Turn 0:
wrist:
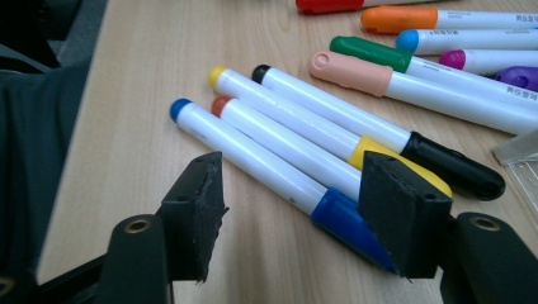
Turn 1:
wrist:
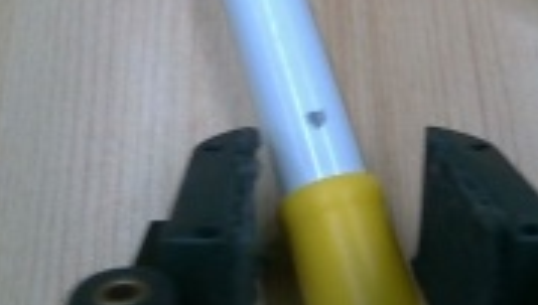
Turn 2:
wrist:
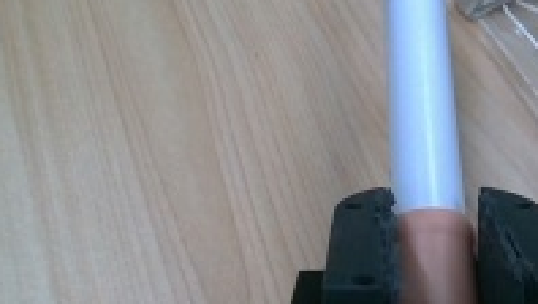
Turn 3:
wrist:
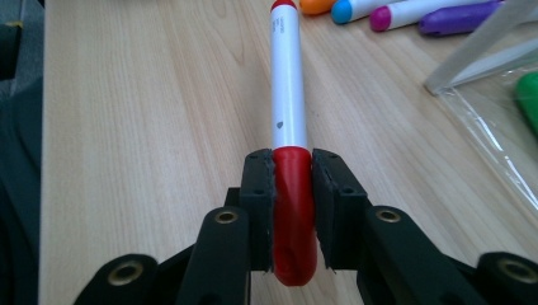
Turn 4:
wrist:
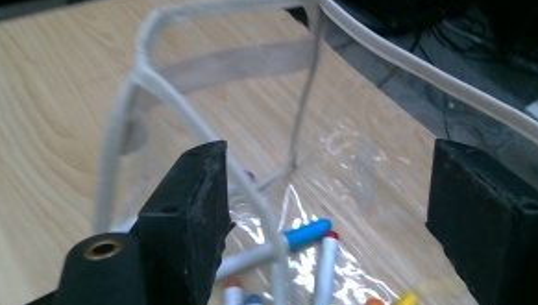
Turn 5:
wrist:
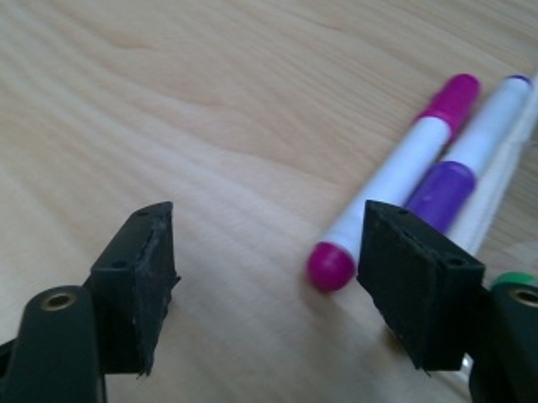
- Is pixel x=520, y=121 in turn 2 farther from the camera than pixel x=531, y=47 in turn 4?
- No.
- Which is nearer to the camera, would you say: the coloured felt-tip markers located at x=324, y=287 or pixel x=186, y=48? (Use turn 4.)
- The coloured felt-tip markers located at x=324, y=287.
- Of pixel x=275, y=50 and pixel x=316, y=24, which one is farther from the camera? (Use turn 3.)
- Pixel x=316, y=24.
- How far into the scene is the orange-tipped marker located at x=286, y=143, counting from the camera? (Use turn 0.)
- 0.132 meters.
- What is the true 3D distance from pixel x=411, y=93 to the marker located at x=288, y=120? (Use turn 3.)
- 0.100 meters.
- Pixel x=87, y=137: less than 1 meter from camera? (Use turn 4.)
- Yes.
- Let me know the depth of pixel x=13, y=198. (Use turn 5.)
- 0.114 meters.
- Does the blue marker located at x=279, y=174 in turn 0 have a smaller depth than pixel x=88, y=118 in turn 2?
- Yes.
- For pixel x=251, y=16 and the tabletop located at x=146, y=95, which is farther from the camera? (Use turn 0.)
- Pixel x=251, y=16.
